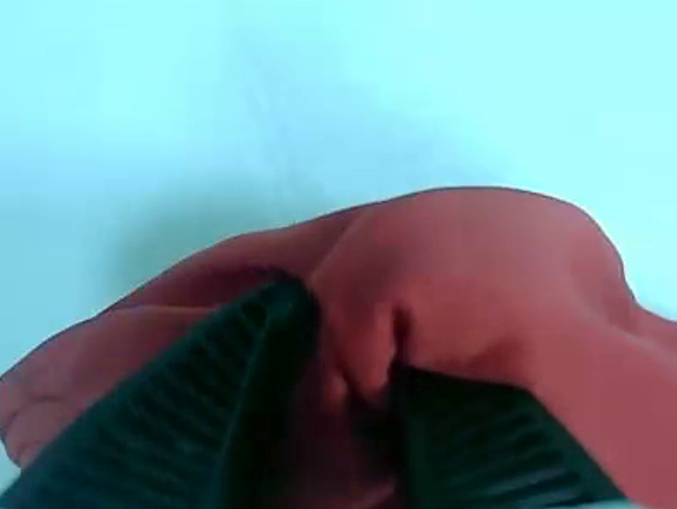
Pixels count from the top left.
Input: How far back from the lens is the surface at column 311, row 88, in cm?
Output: Around 33.6 centimeters.
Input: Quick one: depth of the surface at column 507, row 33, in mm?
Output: 372 millimeters.
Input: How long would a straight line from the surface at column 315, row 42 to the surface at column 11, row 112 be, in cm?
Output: I get 13.1 centimeters.
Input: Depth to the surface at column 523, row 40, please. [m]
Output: 0.372 meters from the camera.
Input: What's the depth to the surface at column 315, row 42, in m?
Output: It's 0.348 meters away.
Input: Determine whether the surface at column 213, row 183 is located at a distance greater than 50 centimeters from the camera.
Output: no
